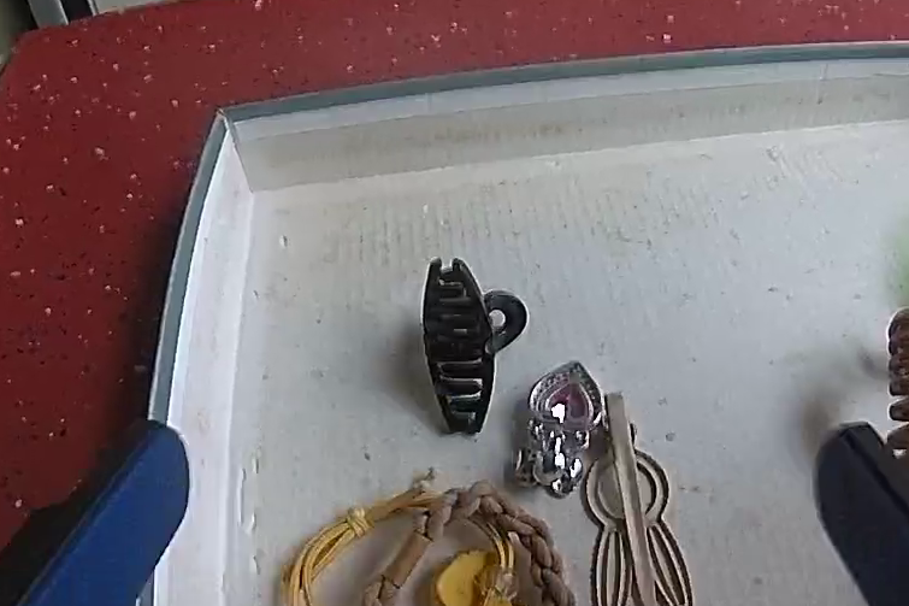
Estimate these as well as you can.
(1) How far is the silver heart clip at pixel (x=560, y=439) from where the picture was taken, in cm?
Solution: about 17.1 cm
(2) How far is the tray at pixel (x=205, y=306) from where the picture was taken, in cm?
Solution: about 18.7 cm
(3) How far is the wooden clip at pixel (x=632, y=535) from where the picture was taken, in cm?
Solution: about 15.8 cm
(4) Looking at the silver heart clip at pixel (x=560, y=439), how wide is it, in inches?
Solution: about 0.7 in
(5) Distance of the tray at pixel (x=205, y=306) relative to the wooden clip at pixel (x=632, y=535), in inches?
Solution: about 4.9 in
